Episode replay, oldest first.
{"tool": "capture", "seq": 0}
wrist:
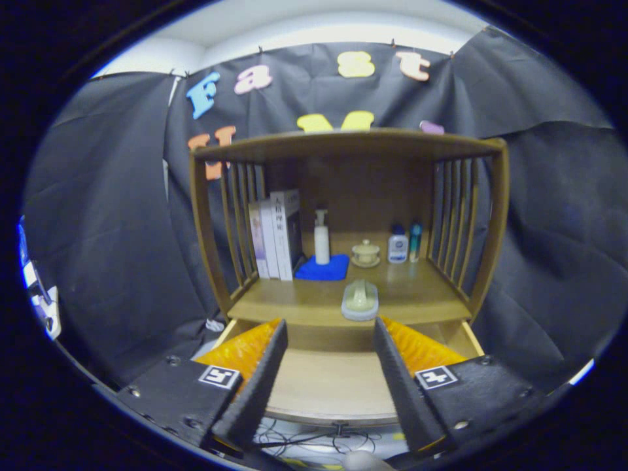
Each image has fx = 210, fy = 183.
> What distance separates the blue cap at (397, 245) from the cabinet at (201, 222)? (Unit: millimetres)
roughly 531 millimetres
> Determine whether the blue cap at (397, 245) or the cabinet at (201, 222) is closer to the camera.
the cabinet
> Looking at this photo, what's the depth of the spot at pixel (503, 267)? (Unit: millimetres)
roughly 641 millimetres
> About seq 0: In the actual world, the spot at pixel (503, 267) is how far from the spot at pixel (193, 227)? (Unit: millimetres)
roughly 1589 millimetres
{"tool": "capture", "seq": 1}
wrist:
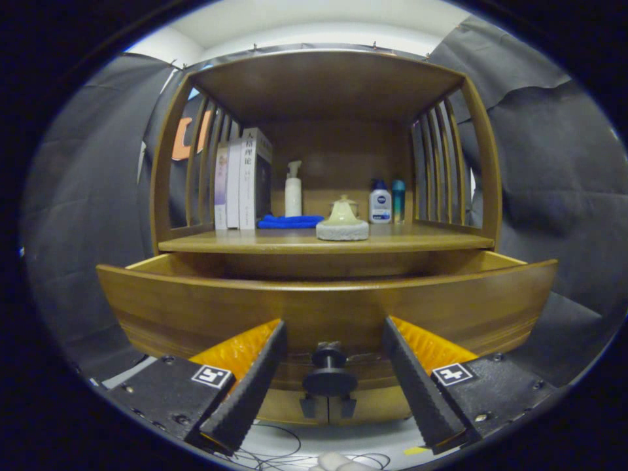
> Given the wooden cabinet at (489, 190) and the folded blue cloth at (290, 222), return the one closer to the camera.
the wooden cabinet
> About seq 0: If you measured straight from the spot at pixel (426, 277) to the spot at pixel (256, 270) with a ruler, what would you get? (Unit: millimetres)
roughly 486 millimetres
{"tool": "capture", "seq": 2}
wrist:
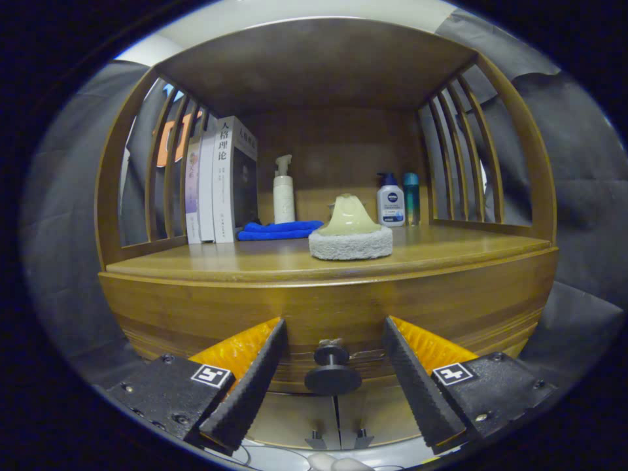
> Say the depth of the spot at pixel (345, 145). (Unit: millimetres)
roughly 464 millimetres
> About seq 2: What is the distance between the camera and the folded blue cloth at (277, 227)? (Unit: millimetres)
roughly 354 millimetres
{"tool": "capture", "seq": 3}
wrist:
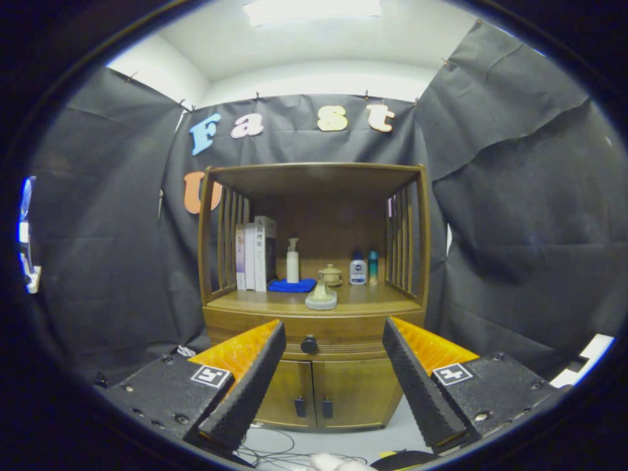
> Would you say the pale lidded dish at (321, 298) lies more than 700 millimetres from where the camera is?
no
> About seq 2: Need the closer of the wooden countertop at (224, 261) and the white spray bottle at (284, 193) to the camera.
the wooden countertop
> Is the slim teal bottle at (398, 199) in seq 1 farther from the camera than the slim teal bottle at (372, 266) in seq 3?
no
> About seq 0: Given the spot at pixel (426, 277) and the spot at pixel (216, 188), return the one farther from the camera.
the spot at pixel (216, 188)
